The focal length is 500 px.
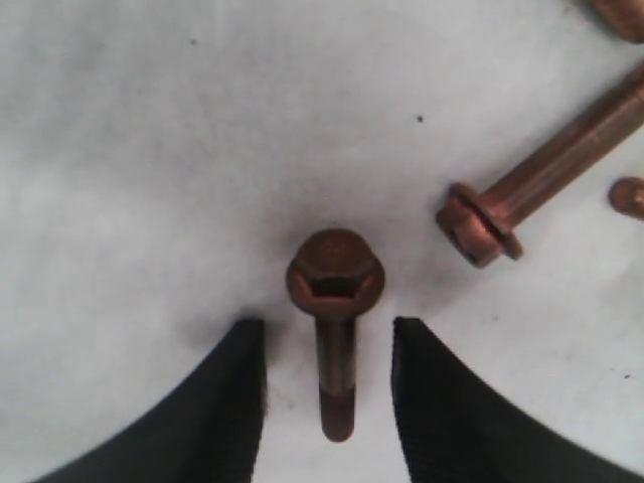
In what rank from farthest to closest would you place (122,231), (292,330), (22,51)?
(292,330), (122,231), (22,51)

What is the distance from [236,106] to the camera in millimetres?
87

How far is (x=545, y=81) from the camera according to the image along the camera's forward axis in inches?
3.97

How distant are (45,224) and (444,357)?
77 millimetres

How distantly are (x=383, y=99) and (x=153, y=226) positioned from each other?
0.165 ft

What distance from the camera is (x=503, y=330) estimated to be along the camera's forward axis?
145mm

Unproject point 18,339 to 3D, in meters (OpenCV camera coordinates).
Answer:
(-0.062, 0.024, 0.103)

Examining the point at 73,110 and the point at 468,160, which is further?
the point at 468,160

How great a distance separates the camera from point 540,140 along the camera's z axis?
4.29 inches

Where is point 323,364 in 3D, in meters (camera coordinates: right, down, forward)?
(0.000, 0.034, 0.119)

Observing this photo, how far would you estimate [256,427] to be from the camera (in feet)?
0.347

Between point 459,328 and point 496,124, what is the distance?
0.203 ft

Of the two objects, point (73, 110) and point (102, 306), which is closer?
point (73, 110)

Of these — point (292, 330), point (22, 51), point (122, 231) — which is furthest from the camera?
point (292, 330)

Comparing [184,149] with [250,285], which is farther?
[250,285]

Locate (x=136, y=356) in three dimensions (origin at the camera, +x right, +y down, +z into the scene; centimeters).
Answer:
(-4.2, 3.1, 11.4)

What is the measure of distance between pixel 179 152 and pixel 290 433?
0.096 meters

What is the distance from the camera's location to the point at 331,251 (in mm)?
101

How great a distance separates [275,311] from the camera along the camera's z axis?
0.386 feet

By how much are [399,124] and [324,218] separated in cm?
2.5

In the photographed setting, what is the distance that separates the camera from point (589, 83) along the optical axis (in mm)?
104

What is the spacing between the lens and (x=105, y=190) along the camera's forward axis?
0.294 ft

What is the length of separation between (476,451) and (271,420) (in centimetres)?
8.6
